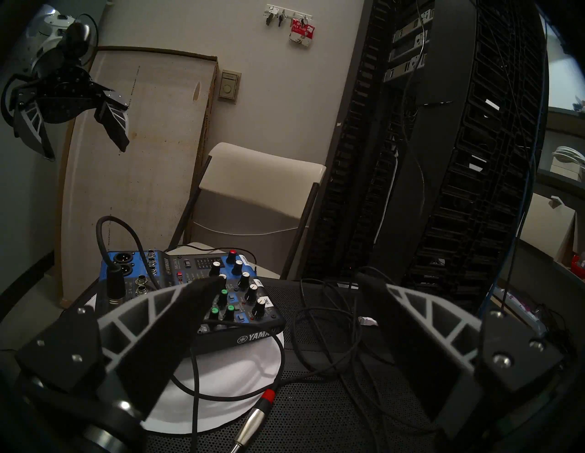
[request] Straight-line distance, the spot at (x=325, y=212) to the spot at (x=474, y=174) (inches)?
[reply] 29.5 inches or so.
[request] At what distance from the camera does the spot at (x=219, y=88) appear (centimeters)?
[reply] About 95.8 centimeters.
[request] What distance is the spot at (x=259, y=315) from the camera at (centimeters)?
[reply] 24.8 centimeters from the camera.
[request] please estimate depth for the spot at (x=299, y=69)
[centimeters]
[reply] Its depth is about 98.0 centimeters.
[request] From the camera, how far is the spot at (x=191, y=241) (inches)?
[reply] Roughly 45.1 inches.
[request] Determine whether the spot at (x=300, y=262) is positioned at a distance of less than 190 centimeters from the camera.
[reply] Yes.
